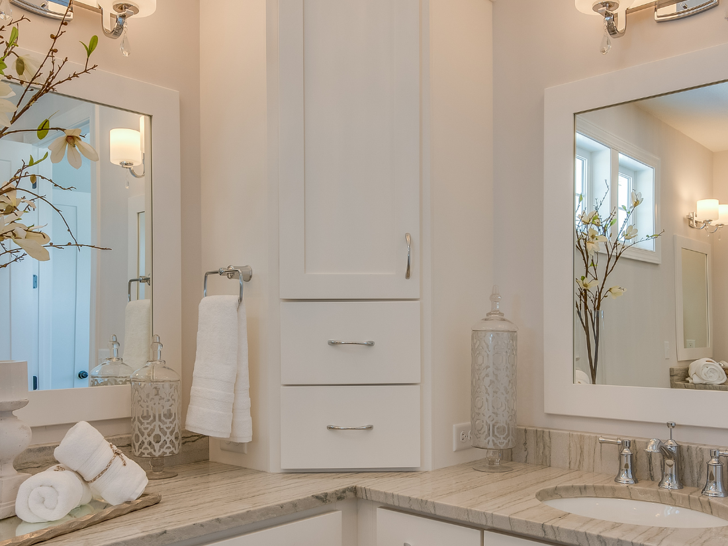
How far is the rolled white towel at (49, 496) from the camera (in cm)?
130.3
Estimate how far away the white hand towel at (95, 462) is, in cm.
140.3
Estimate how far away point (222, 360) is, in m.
1.77
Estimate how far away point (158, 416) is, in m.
1.72
